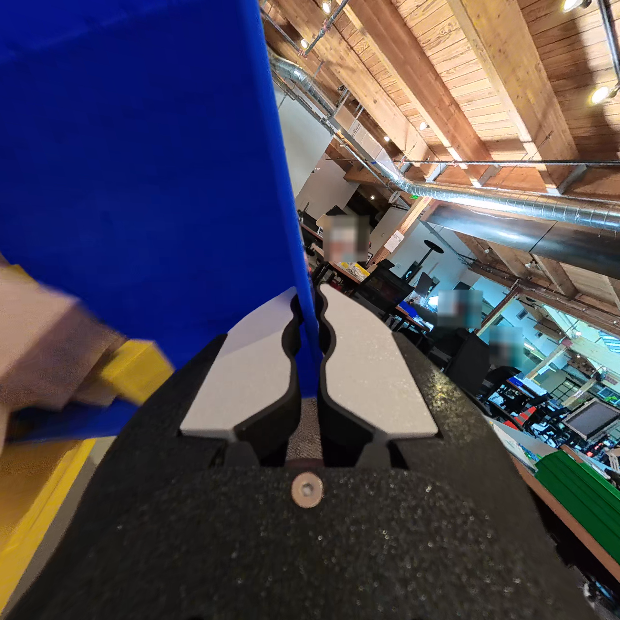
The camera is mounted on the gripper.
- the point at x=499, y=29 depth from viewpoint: 91 in
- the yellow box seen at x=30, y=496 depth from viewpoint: 6 in
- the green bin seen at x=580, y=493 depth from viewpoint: 31 in
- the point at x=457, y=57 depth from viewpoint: 121 in
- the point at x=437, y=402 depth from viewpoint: 3 in
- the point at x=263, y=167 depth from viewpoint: 7 in
